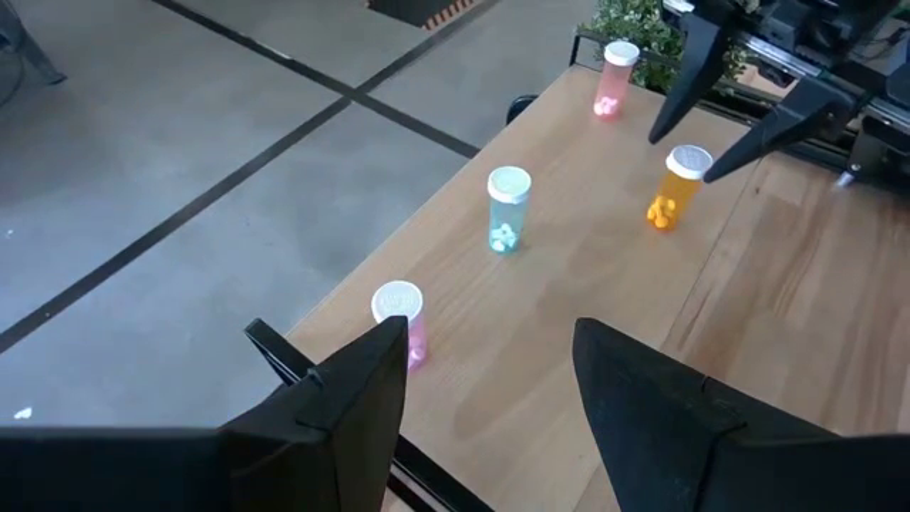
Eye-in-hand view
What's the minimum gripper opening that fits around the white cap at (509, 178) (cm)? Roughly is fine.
That'd be about 3 centimetres.
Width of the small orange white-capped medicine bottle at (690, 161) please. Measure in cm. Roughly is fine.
Close to 2 centimetres.
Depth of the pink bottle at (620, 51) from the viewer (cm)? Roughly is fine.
Close to 38 centimetres.
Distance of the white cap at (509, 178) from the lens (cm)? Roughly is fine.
About 29 centimetres from the camera.
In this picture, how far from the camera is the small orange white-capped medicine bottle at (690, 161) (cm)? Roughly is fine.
Depth: 28 centimetres.
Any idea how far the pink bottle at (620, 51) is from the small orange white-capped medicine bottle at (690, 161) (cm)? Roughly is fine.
Around 15 centimetres, point to point.
